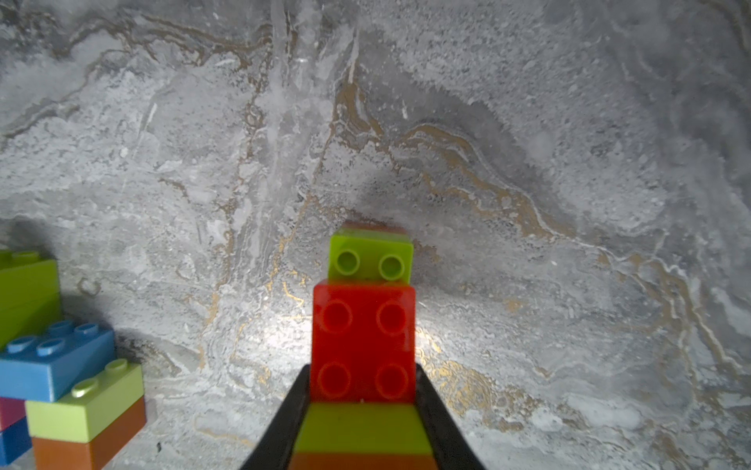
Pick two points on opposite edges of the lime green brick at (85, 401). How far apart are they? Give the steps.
Actual span ~ 2.6 cm
Opposite edges: (77, 384), (100, 432)
Apparent span = sqrt((100 - 77)**2 + (432 - 384)**2) = 53 px
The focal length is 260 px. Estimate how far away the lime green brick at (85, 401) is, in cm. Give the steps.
Depth = focal length * actual span / apparent span = 260 * 2.6 / 53 = 12.8 cm
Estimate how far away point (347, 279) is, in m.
0.10
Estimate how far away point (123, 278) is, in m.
0.15
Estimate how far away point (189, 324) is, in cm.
15.0
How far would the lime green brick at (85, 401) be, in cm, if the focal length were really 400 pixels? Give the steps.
Depth = focal length * actual span / apparent span = 400 * 2.6 / 53 = 19.6 cm
